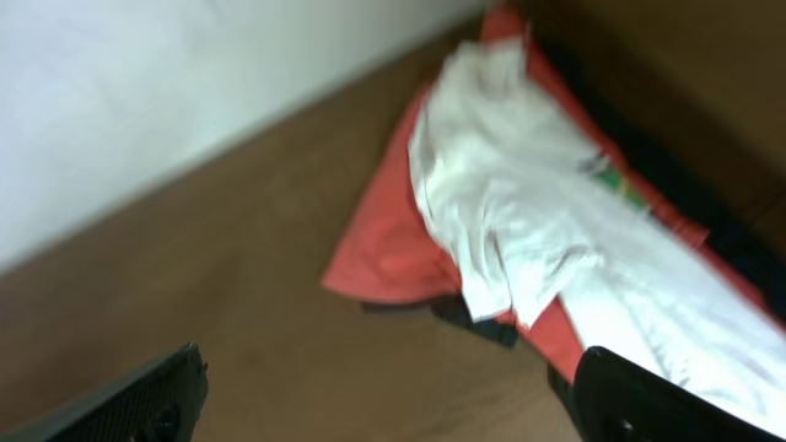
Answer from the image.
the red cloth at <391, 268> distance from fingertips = 33.0 centimetres
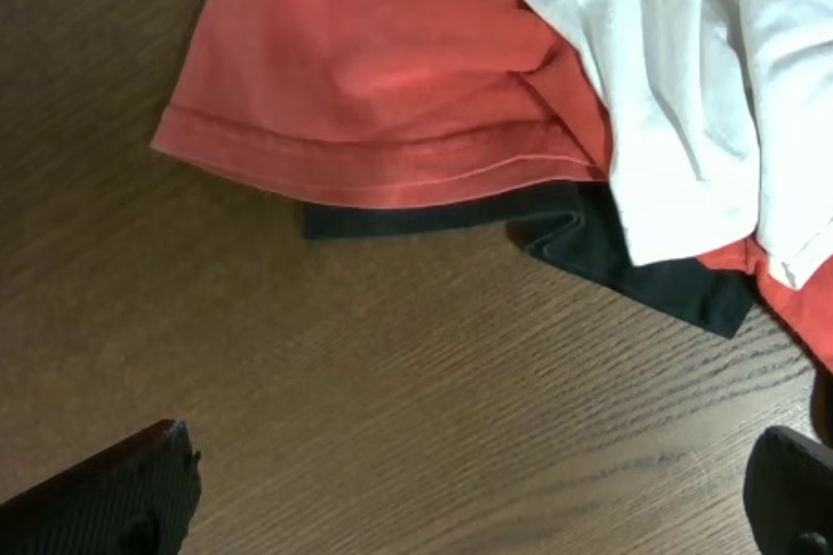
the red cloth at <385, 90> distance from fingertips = 13.4 centimetres
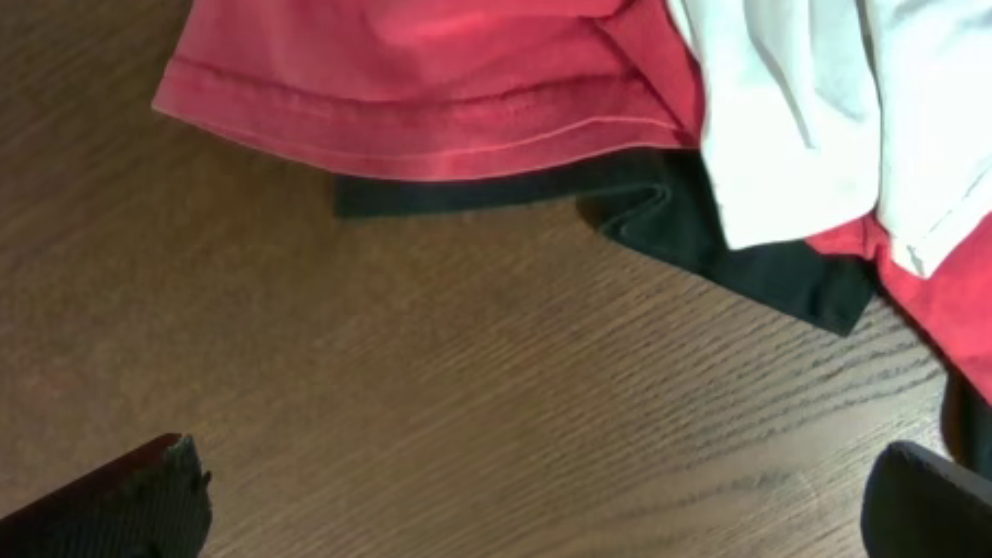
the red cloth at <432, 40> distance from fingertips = 13.4 centimetres
